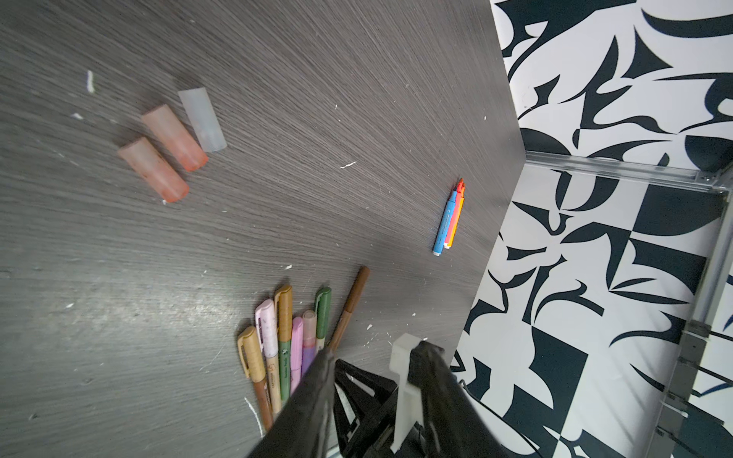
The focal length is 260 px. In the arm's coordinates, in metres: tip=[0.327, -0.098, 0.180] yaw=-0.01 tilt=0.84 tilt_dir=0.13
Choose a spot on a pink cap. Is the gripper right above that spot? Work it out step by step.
Pink cap: at (143, 158)
Going straight down, the gripper lands at: (215, 235)
Offset right in the picture: about -0.031 m
Offset up in the picture: about 0.061 m
Picture right, in the arm's axes = (cos(yaw), sin(yaw)) = (cos(-0.01), sin(-0.01)) = (1.000, -0.010)
Picture up, in the arm's axes = (-sin(yaw), cos(yaw)) = (0.010, 1.000)
Move = offset right * picture right + offset up * picture up = -0.031 * (1.000, -0.010) + 0.061 * (0.010, 1.000) = (-0.030, 0.061) m
Goal = tip + move = (0.327, -0.098) + (-0.030, 0.061) = (0.297, -0.037) m
Distance to move = sqrt((-0.030)^2 + 0.061^2) = 0.068 m
Lined up (within 0.02 m)? 0.068 >= 0.02, so no
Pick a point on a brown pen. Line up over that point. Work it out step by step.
Brown pen: at (248, 342)
Going straight down, the gripper lands at: (215, 235)
Offset right in the picture: about 0.005 m
Offset up in the picture: about -0.099 m
Picture right, in the arm's axes = (cos(yaw), sin(yaw)) = (cos(-0.01), sin(-0.01)) = (1.000, -0.010)
Picture up, in the arm's axes = (-sin(yaw), cos(yaw)) = (0.010, 1.000)
Move = offset right * picture right + offset up * picture up = 0.005 * (1.000, -0.010) + (-0.099) * (0.010, 1.000) = (0.004, -0.099) m
Goal = tip + move = (0.327, -0.098) + (0.004, -0.099) = (0.331, -0.197) m
Distance to move = sqrt(0.004^2 + (-0.099)^2) = 0.099 m
Lined up already (within 0.02 m)? 0.099 >= 0.02, so no
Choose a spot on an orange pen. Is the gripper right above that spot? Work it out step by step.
Orange pen: at (462, 185)
Going straight down, the gripper lands at: (215, 235)
Offset right in the picture: about 0.419 m
Offset up in the picture: about -0.037 m (measured parallel to the ground, though from here the point appears above the landing spot)
Picture right, in the arm's axes = (cos(yaw), sin(yaw)) = (cos(-0.01), sin(-0.01)) = (1.000, -0.010)
Picture up, in the arm's axes = (-sin(yaw), cos(yaw)) = (0.010, 1.000)
Move = offset right * picture right + offset up * picture up = 0.419 * (1.000, -0.010) + (-0.037) * (0.010, 1.000) = (0.419, -0.041) m
Goal = tip + move = (0.327, -0.098) + (0.419, -0.041) = (0.746, -0.139) m
Distance to move = sqrt(0.419^2 + (-0.041)^2) = 0.421 m
Lined up (within 0.02 m)? 0.421 >= 0.02, so no
